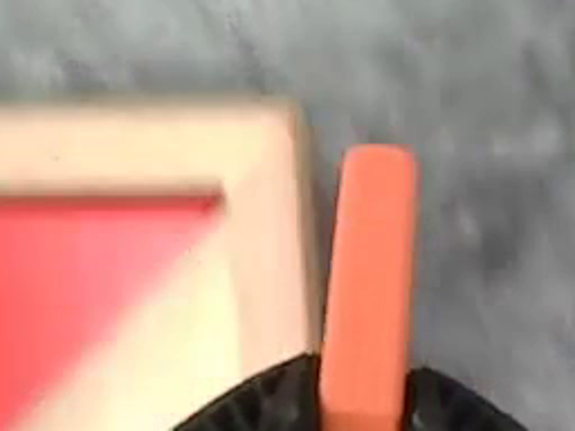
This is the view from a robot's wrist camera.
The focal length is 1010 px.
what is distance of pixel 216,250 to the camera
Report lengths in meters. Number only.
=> 0.141
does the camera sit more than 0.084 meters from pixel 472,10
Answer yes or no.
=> Yes.
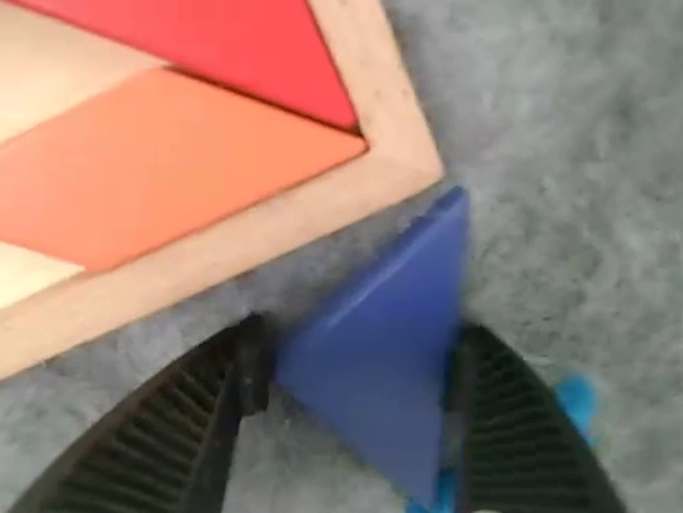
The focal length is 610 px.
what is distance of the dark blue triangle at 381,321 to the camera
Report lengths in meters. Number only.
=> 0.107
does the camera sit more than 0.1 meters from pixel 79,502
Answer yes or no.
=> No.
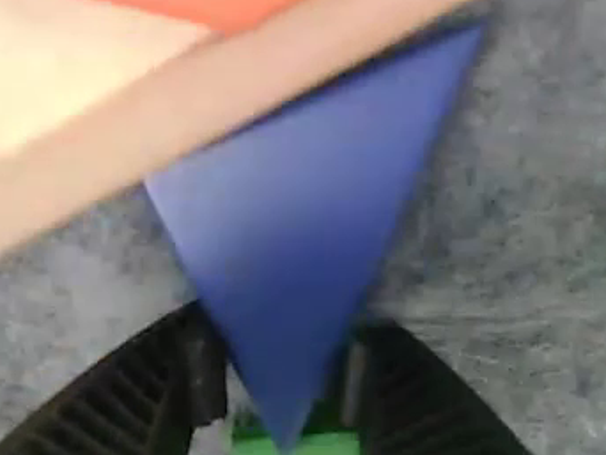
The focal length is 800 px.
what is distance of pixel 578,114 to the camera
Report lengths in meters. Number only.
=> 0.104
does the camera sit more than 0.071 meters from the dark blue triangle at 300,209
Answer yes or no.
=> Yes.
